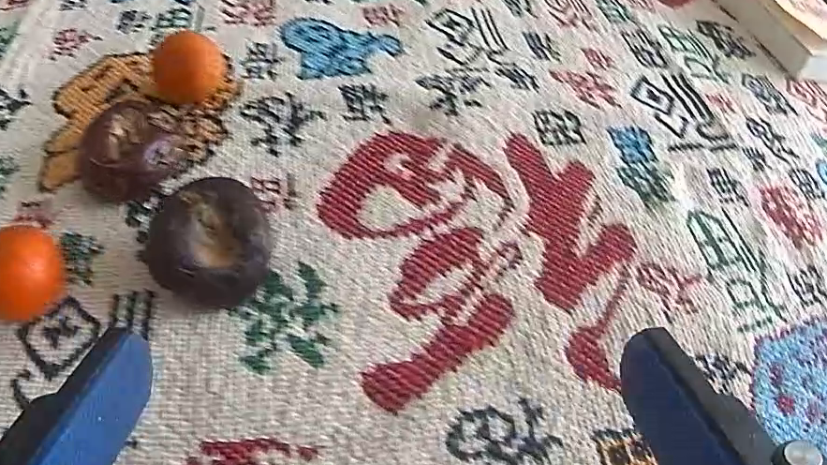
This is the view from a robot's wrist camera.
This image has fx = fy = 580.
- the mangosteen at (210, 242) width across: 4 centimeters
- the round fruit at (17, 271) camera distance: 15 centimeters
- farther one between the mangosteen at (210, 242) and the book at (792, 22): the book
